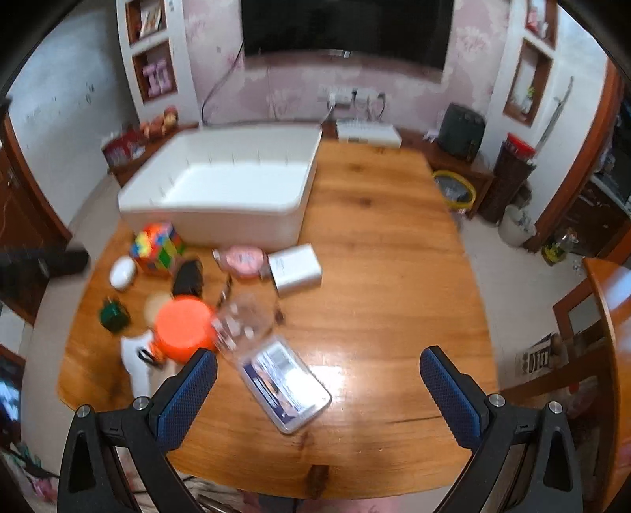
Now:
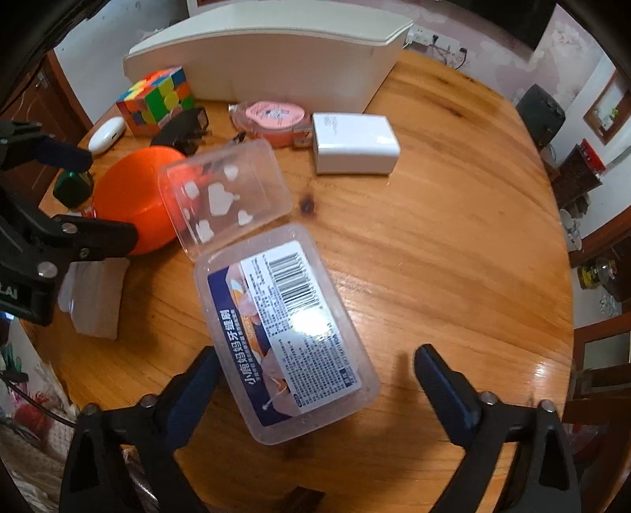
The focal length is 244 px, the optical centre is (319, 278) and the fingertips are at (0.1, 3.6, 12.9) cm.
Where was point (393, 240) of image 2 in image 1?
[330, 323]
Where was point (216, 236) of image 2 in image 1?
[238, 346]
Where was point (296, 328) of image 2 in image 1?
[288, 379]
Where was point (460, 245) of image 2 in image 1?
[372, 311]
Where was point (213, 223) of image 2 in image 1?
[234, 339]
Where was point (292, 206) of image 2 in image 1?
[271, 321]
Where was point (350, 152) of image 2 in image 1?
[294, 281]
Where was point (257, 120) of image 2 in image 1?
[236, 267]
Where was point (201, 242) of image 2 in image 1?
[231, 350]
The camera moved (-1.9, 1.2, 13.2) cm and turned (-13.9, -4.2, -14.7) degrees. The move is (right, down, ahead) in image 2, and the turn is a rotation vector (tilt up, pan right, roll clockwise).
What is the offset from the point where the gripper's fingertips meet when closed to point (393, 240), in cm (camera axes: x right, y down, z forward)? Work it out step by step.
In image 1: (330, 323)
Lens distortion: small
With the camera's turn undone = (330, 323) rotated by (13.9, 4.2, 14.7) degrees = (343, 268)
Disparity in x = 343 - 393 = -50 px
Pixels from centre = 343 - 319 = 24 px
Depth = (focal length * move right - pixels from centre * move ahead) / disparity = (244 * (-1.9) - 24 * 13.2) / (-50) = (-463.6 - 316.8) / (-50) = -780.4 / (-50) = 15.6 cm
Right of the camera: about 4.9 cm
Down from the camera: about -2.5 cm
Offset = (right, down, depth) - fingertips = (4.9, -2.5, 15.6) - (0.1, 3.6, 12.9) = (4.8, -6.1, 2.7) cm
Would the fingertips close on that exact spot? no
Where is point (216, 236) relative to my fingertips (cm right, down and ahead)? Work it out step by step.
In image 1: (238, 346)
Lens distortion: too large to triangulate
Depth by eye: about 12.4 cm
Right of the camera: about -5.7 cm
Down from the camera: about -2.3 cm
Offset = (right, down, depth) - fingertips = (-5.7, -2.3, 12.4) - (0.1, 3.6, 12.9) = (-5.8, -5.9, -0.5) cm
Would the fingertips close on that exact spot? no
